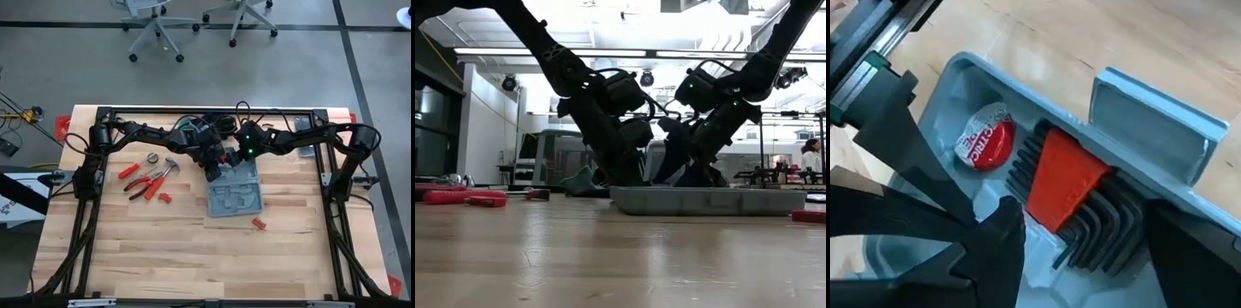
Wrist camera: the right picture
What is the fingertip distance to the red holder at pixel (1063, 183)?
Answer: Something like 0.019 m.
